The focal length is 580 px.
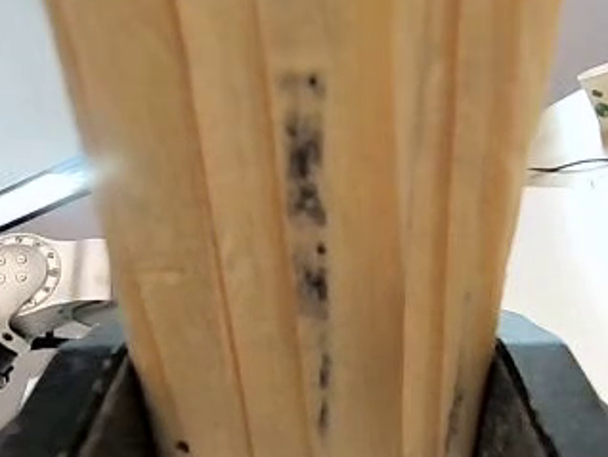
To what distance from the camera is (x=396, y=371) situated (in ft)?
0.210

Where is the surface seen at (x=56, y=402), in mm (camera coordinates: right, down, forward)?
(-28, 19, 63)

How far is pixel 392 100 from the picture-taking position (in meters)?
0.056

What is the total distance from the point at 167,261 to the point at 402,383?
0.097ft

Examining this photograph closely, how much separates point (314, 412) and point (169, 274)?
23mm

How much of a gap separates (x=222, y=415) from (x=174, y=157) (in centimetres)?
3.1

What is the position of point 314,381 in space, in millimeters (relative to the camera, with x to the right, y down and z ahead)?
(1, 17, 64)

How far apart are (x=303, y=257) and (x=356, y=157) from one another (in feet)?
0.037

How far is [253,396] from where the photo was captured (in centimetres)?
6.6

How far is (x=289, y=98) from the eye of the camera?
0.055 metres

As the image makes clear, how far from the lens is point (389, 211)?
58 millimetres

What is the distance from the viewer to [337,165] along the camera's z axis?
0.186 ft

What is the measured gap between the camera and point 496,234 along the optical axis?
0.062m

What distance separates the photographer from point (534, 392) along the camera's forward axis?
0.204ft

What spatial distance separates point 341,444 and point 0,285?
385 millimetres

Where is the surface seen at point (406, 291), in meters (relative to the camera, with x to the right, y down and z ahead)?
(0.011, 0.007, 0.061)

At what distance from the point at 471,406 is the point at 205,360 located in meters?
0.033

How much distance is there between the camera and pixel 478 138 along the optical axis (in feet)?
0.192
